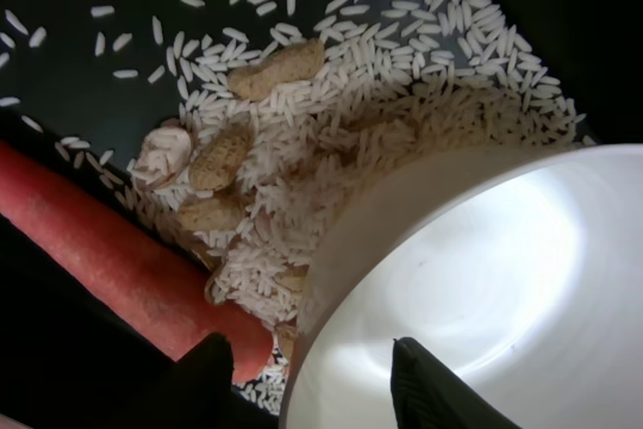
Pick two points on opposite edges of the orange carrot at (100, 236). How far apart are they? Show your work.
Real size ~ 2.2 cm
Edge pixels: (71, 273), (118, 214)
Size in the image = sqrt((118 - 71)**2 + (273 - 214)**2) = 75 px
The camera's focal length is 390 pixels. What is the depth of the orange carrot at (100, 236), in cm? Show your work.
Distance from the camera = focal length * real size / size in the image = 390 * 2.2 / 75 = 11.4 cm
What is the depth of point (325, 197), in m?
0.11
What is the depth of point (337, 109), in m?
0.11
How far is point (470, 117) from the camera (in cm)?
11.3
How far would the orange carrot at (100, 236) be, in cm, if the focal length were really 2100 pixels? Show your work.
Distance from the camera = focal length * real size / size in the image = 2100 * 2.2 / 75 = 61.6 cm
